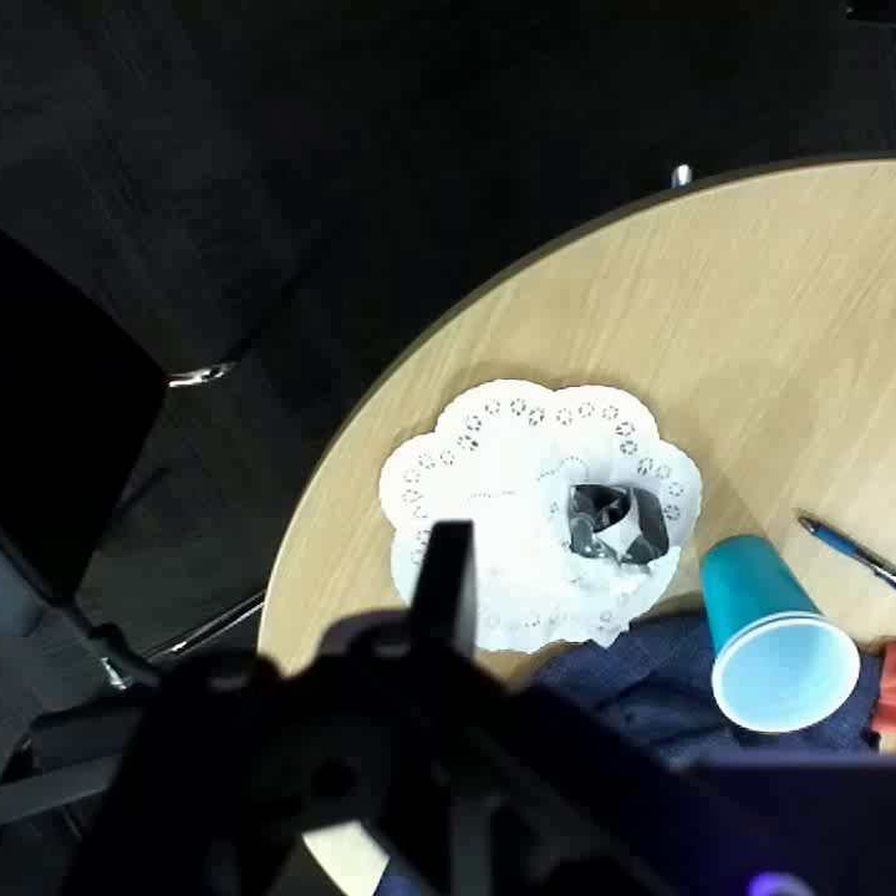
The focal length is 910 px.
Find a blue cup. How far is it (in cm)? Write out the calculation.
Location: (785, 670)
Edges: (702, 575), (823, 717)
Span in pixels = √((823 - 702)² + (717 - 575)²) = 187 px
Actual span ≈ 12.7 cm
Depth = focal length · actual span / span in pixels = 910 · 12.7 / 187 = 61.8 cm
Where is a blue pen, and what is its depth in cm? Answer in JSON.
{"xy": [830, 536], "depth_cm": 69.4}
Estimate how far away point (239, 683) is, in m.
0.11
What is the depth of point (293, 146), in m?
1.20
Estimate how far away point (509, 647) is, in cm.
71.1
